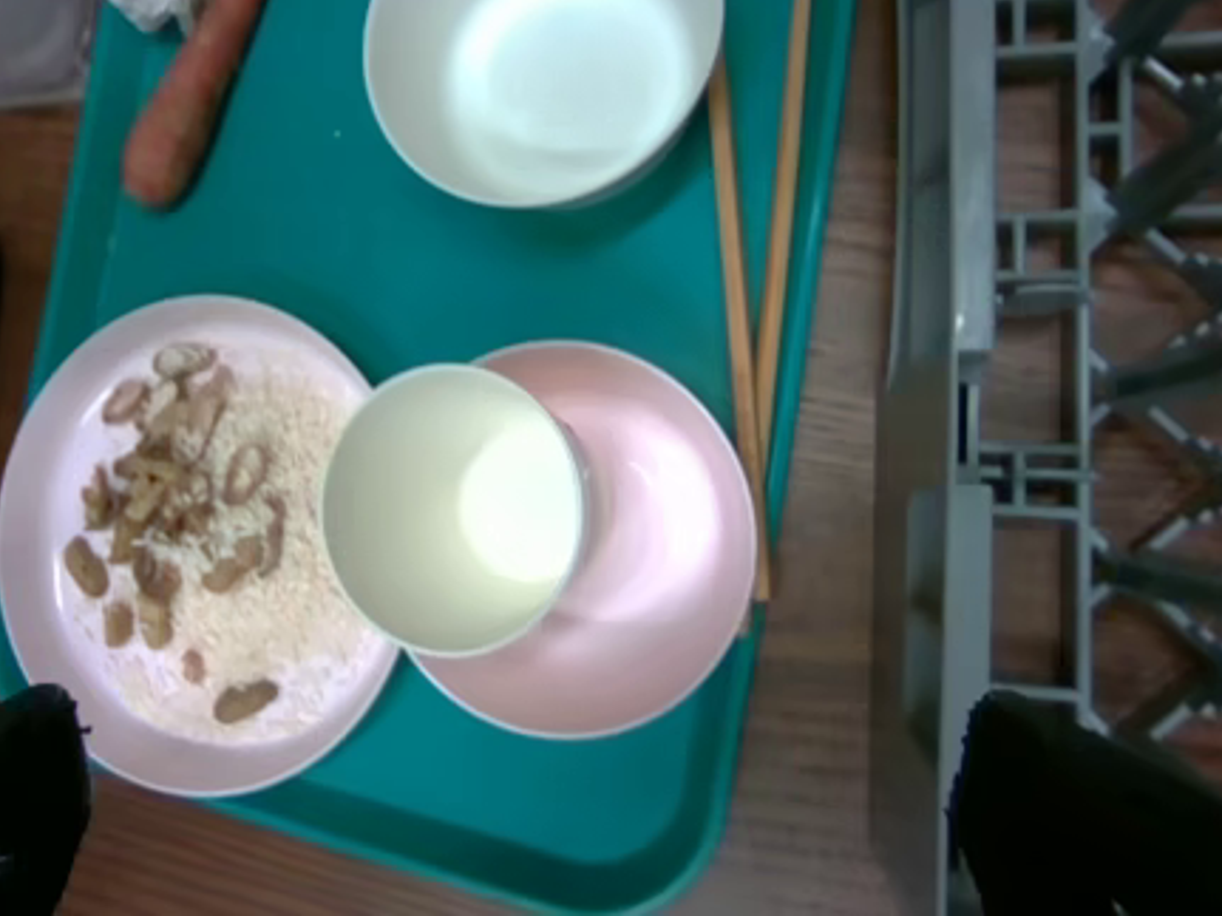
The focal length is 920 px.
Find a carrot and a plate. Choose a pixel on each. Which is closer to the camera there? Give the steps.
Carrot: at (171, 134), depth ≈ 36.1 cm
Plate: at (625, 648), depth ≈ 29.9 cm
Comparison: 29.9 < 36.1
Closer: plate
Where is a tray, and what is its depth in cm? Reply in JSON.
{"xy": [568, 826], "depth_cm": 31.7}
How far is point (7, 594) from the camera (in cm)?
37.0
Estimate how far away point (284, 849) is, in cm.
34.9
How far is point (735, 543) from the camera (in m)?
0.276
